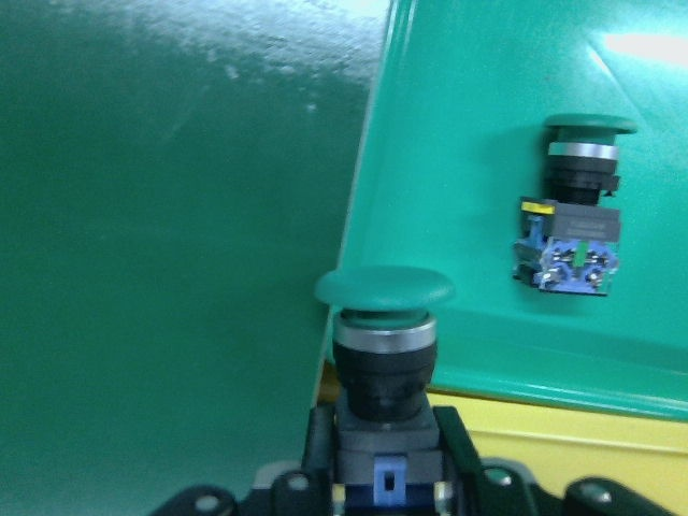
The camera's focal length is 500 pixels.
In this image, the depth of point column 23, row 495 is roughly 15.9 centimeters.
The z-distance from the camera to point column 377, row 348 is 12.9 centimeters.
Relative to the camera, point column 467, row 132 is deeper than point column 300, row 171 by 7.7 centimeters.
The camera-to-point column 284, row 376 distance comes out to 16.7 centimeters.
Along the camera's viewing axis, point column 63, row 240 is 15.2 centimeters out.
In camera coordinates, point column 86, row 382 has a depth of 15.8 centimeters.
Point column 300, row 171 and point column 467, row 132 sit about 11.0 centimeters from each other.
